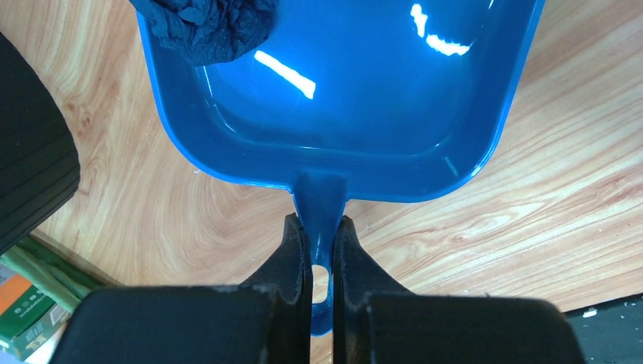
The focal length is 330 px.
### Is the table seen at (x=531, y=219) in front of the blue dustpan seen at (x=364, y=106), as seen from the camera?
No

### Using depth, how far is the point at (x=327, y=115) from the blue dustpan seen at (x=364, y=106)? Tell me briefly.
~1.5 centimetres

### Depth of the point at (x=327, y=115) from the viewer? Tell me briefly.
Approximately 12.9 centimetres.

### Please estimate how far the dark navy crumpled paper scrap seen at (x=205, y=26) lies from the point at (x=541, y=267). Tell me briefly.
Looks like 18.4 centimetres.

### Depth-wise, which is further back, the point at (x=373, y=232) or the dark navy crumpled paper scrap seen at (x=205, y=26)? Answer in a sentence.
That would be the point at (x=373, y=232).

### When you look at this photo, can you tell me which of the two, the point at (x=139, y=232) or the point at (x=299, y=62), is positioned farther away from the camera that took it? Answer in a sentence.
That's the point at (x=139, y=232).

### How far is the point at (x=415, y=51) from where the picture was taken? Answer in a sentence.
I'd say 11.4 centimetres.

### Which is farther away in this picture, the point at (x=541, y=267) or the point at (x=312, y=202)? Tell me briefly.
Looks like the point at (x=541, y=267).

